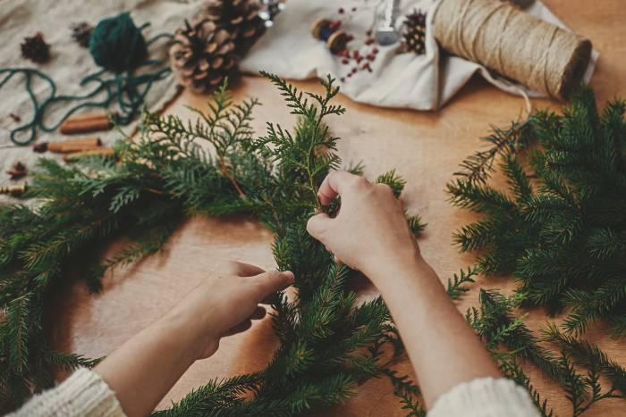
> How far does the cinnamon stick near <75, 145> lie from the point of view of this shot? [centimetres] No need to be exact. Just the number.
91
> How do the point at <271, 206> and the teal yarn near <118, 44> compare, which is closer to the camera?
point at <271, 206>
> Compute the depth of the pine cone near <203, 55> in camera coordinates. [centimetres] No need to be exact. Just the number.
93
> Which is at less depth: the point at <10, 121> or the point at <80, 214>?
point at <80, 214>
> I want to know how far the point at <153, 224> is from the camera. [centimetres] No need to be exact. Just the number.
82
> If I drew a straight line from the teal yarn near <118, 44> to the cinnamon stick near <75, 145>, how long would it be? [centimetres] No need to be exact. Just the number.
14
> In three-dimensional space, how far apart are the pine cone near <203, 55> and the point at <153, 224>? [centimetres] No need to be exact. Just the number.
22
